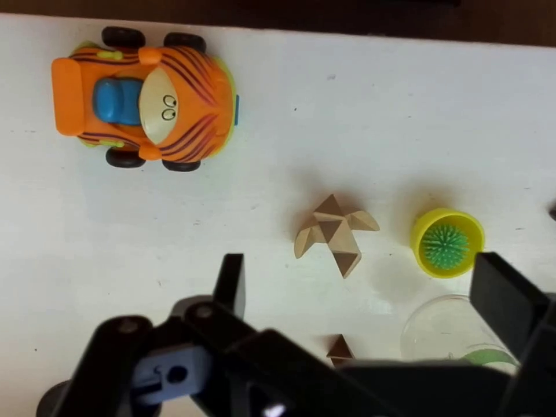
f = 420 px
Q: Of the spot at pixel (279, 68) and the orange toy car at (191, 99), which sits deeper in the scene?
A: spot at pixel (279, 68)
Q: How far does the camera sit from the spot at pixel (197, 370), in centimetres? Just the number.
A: 11.5
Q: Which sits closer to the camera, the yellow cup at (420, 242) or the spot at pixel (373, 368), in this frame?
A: spot at pixel (373, 368)
